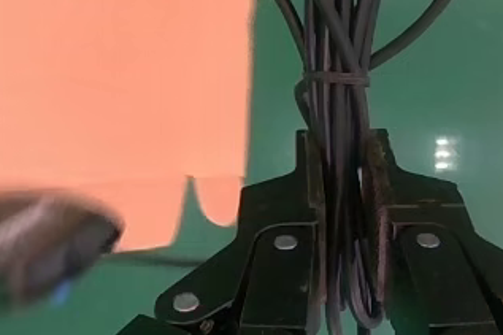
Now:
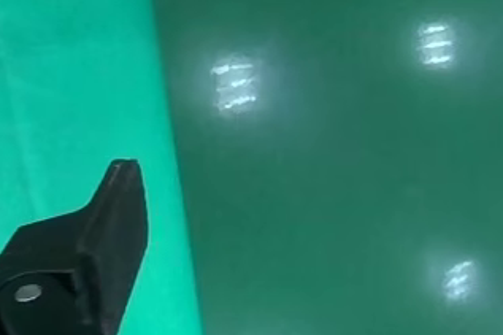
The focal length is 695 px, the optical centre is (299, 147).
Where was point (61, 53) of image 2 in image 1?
out of view
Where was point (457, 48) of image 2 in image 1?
hidden
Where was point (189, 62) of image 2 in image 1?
out of view
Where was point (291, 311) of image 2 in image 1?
out of view
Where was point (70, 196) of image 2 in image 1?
out of view
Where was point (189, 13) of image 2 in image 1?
out of view
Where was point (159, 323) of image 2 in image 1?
out of view
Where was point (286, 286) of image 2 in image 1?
out of view
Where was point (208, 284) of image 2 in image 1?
out of view
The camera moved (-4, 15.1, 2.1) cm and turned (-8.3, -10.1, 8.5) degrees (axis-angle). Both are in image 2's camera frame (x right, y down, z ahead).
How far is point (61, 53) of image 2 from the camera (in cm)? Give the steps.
Match in image 1: out of view, so can't triangulate
Depth ≈ 43.4 cm
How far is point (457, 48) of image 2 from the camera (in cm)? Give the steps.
Match in image 1: hidden, so can't triangulate
Depth ≈ 70.7 cm
